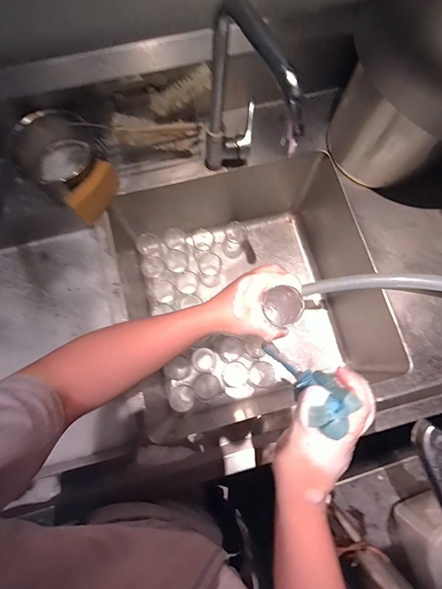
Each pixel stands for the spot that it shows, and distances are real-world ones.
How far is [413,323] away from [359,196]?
11.42 inches

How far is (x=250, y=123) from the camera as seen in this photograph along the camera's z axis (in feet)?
1.907

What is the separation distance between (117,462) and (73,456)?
6.65 inches

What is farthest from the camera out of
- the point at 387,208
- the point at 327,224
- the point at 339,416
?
the point at 327,224

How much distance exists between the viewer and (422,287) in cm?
55.8

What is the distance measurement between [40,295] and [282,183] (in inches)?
27.71

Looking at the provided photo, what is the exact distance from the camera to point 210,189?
84.3cm

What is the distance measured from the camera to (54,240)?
29.17 inches

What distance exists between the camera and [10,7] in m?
0.621

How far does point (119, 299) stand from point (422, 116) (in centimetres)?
63.5

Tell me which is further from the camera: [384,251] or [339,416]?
[384,251]

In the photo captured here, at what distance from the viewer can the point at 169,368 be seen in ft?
2.629

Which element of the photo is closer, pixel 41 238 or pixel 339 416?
pixel 339 416

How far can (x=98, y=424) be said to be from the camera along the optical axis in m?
0.639

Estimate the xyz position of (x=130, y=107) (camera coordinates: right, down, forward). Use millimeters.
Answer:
(-184, -382, 602)

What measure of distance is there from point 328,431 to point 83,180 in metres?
0.563

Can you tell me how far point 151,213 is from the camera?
32.86 inches

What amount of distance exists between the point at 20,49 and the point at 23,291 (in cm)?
59.1

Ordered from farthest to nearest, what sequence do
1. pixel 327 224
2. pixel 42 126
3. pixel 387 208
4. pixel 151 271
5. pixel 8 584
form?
pixel 151 271 → pixel 327 224 → pixel 387 208 → pixel 42 126 → pixel 8 584

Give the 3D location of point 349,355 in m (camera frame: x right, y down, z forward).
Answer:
(0.357, 0.169, 0.821)

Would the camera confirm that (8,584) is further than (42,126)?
No

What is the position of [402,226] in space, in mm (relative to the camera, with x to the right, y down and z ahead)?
(392, -147, 637)

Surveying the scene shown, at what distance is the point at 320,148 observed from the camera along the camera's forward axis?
2.175 feet
